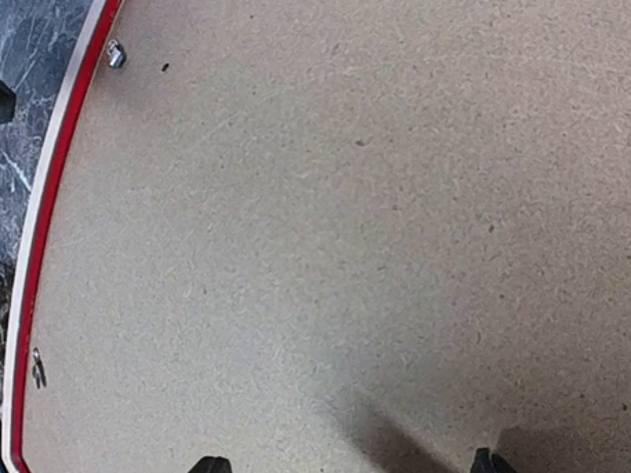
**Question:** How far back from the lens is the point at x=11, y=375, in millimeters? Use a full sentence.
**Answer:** From the viewpoint of this photo, the point at x=11, y=375 is 236 millimeters away.

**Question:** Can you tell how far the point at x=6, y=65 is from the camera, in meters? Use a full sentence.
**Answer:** The estimated depth of the point at x=6, y=65 from the camera is 0.343 meters.

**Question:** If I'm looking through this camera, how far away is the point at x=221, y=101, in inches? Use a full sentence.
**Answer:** The point at x=221, y=101 has a depth from the camera of 5.8 inches.

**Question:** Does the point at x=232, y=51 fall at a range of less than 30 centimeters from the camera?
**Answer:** yes

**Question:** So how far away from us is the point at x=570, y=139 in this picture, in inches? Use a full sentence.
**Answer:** In this image, the depth of the point at x=570, y=139 is roughly 3.4 inches.

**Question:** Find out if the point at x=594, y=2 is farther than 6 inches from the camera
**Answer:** no

